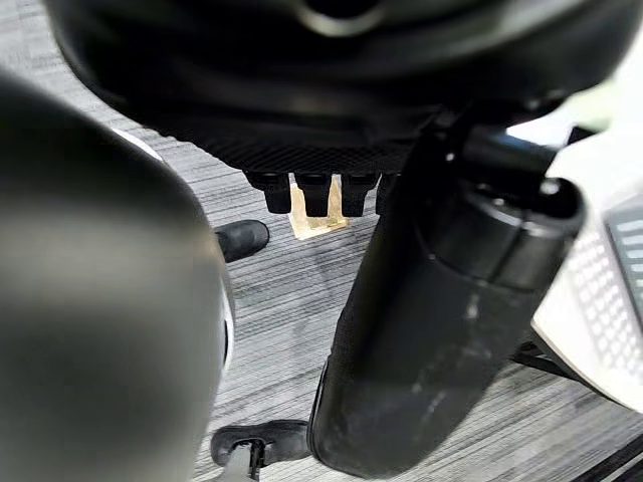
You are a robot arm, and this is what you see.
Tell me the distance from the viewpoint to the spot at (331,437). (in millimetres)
~80 mm.
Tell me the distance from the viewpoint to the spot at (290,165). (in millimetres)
~82 mm.
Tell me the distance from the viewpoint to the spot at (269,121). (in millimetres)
~55 mm.
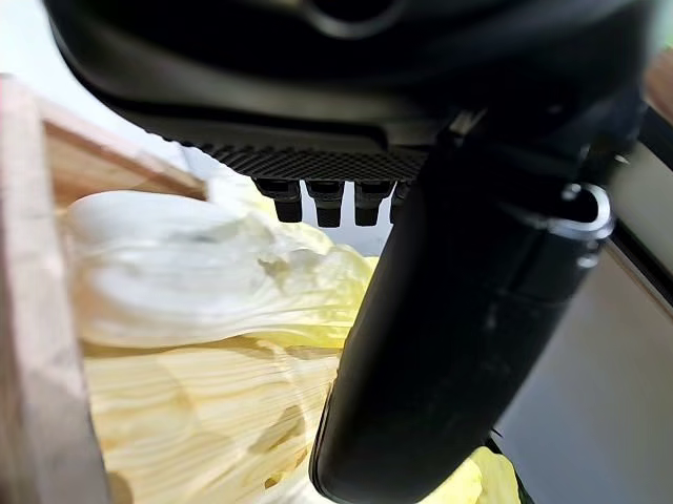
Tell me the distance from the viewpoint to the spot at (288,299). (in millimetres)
~181 mm.
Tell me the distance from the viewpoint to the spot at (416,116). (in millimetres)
~49 mm.
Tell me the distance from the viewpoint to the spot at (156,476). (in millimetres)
~114 mm.
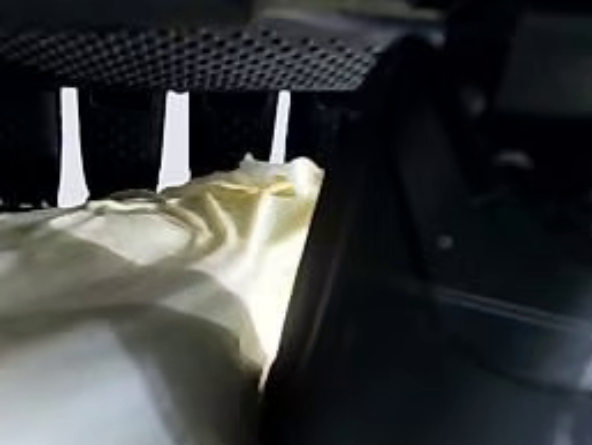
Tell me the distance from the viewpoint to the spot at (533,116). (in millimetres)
~53 mm.
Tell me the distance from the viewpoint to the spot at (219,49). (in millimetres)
~77 mm.
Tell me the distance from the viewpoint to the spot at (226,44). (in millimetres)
~77 mm.
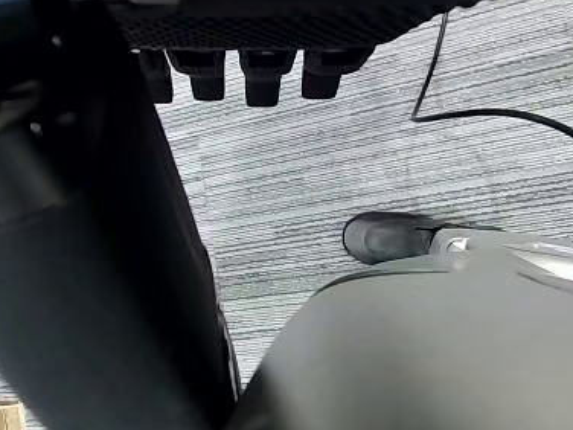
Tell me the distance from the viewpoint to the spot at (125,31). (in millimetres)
~68 mm.
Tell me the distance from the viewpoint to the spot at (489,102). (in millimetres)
~608 mm.
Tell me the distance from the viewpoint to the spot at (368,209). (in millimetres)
~629 mm.
